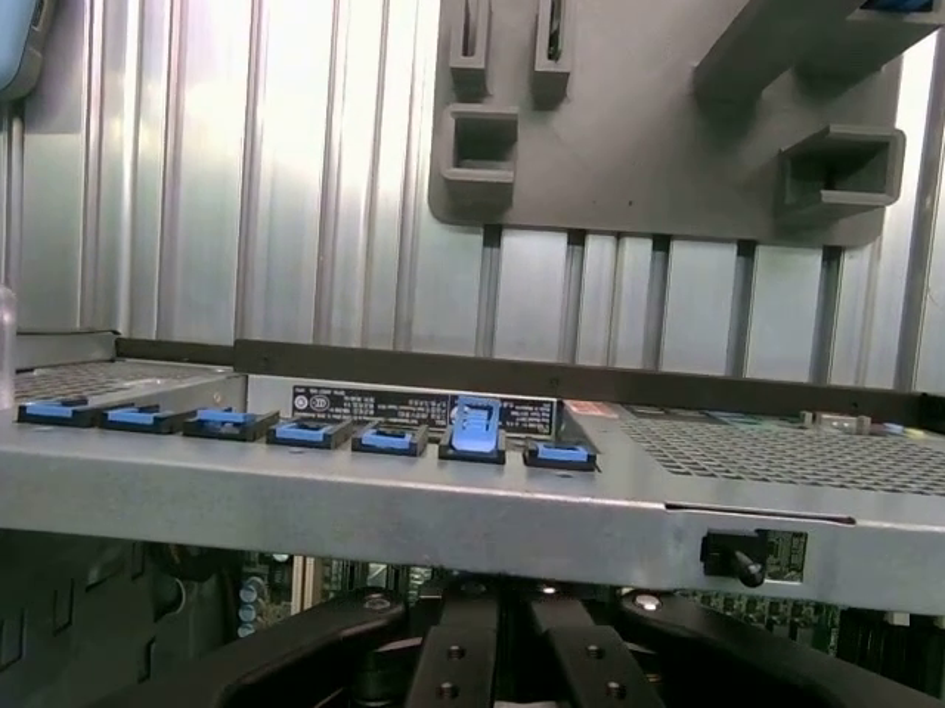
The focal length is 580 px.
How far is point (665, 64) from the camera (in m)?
0.27
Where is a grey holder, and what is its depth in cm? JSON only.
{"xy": [842, 173], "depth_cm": 25.1}
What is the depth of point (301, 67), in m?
0.28
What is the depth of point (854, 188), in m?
0.24
